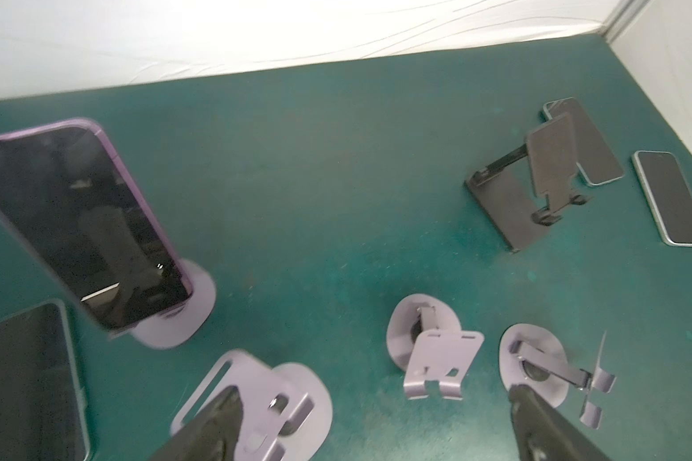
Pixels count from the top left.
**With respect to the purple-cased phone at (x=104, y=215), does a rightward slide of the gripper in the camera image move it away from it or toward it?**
away from it

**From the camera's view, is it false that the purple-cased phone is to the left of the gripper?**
no

